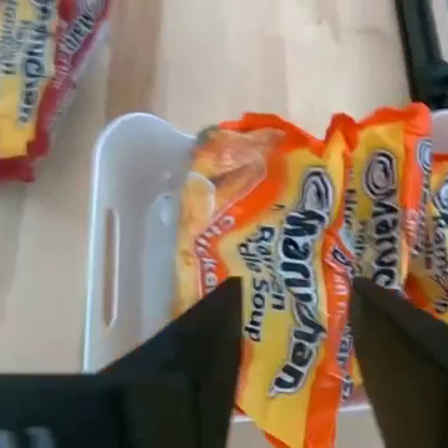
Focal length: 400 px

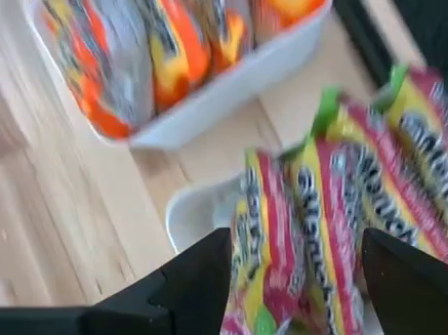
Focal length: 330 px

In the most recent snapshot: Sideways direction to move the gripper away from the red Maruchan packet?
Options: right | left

left

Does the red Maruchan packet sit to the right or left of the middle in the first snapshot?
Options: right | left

left

